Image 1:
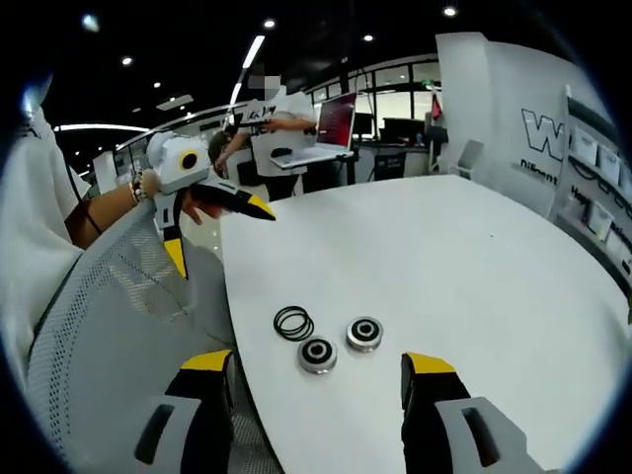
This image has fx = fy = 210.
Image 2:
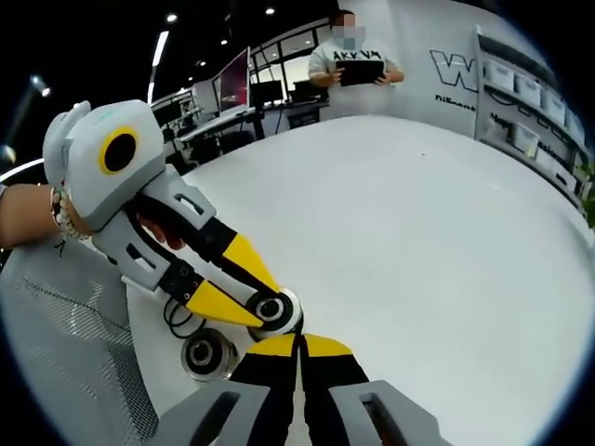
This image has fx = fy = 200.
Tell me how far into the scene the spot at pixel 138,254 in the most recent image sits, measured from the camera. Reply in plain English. The spot at pixel 138,254 in the most recent image is at a depth of 9.3 cm.
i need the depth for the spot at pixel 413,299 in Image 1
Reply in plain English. The spot at pixel 413,299 in Image 1 is at a depth of 26.9 cm.
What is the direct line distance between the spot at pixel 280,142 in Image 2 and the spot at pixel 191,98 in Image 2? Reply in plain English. The Euclidean distance from the spot at pixel 280,142 in Image 2 to the spot at pixel 191,98 in Image 2 measures 526.5 cm.
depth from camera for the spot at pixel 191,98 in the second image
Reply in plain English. The camera sees the spot at pixel 191,98 in the second image at a depth of 359.6 cm.
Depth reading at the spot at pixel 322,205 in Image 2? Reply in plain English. The distance from the camera to the spot at pixel 322,205 in Image 2 comes out to 24.5 cm.
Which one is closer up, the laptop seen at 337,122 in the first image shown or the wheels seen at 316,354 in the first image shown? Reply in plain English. Looking at the laptop seen at 337,122 in the first image shown and the wheels seen at 316,354 in the first image shown, the camera sits closer to the wheels.
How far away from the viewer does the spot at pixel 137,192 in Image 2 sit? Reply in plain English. The distance from the camera to the spot at pixel 137,192 in Image 2 is 10.1 cm.
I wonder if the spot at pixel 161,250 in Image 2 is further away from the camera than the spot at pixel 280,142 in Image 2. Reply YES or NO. NO.
